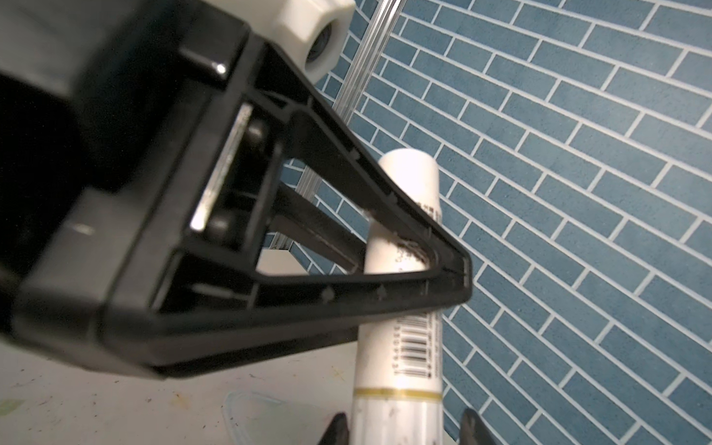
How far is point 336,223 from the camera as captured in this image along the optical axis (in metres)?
0.121

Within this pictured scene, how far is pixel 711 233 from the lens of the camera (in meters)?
0.351

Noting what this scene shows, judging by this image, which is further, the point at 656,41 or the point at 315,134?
the point at 656,41

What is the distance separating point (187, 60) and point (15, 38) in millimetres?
26

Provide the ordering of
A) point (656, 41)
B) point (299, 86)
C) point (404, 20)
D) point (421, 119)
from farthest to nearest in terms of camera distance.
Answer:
point (404, 20) > point (421, 119) > point (656, 41) > point (299, 86)

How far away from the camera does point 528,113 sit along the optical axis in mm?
513

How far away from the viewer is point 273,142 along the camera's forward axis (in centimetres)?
7.8

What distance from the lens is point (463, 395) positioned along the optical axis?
1.754ft

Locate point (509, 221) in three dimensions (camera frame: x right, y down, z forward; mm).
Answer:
(256, -2, 514)

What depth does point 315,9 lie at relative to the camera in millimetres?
123

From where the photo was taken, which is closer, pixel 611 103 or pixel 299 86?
pixel 299 86

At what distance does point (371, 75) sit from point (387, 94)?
0.067m

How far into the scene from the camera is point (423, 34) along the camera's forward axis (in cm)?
66.2

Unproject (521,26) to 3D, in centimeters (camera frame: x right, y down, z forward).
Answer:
(28.1, -30.7, 53.5)

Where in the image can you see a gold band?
(398, 394)

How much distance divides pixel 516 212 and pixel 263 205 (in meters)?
0.520

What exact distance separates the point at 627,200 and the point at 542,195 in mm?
111

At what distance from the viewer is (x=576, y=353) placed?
43.2 cm
